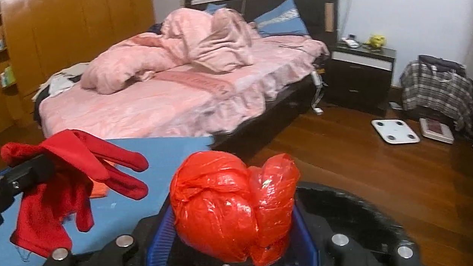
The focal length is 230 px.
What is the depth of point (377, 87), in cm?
140.7
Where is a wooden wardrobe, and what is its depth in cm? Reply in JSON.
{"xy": [62, 2], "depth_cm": 206.9}
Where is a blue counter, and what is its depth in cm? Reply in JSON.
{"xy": [156, 157], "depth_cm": 47.2}
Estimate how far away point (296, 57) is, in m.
1.42
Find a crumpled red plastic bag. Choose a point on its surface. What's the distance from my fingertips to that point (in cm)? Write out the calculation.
Where the fingertips would meet: at (233, 200), depth ≈ 12.9 cm
Crumpled red plastic bag: at (232, 207), depth ≈ 9.3 cm
Ahead = object depth − fingertip depth = 9.3 − 12.9 = -3.6 cm
Right of the fingertips ≈ -0.1 cm
Down from the fingertips ≈ -0.7 cm
Distance = √(ahead² + right² + down²) = √((-3.6)² + (-0.1)² + (-0.7)²) = 3.7 cm
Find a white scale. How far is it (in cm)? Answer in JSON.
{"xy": [394, 130], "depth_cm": 130.6}
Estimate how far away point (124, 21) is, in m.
2.94
